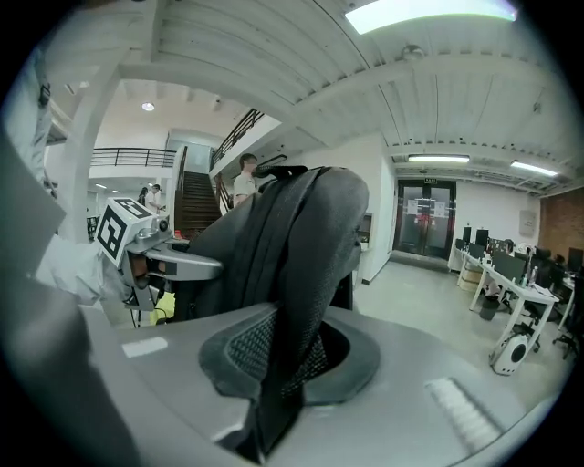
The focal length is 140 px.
Q: how far away is the spot at pixel (195,212) from the camera in this shot
Round it.
A: About 8 ft.
Q: Distance from camera to the spot at pixel (294,140): does it exceed 8 ft? Reply YES or NO.
A: NO
Q: which one closer to camera, the spot at pixel (328,108) or the spot at pixel (265,123)?
A: The spot at pixel (328,108), by the look of it.
Q: Say which is nearer to the lens: the spot at pixel (335,128) or the spot at pixel (396,172).
A: Pretty sure it's the spot at pixel (335,128).
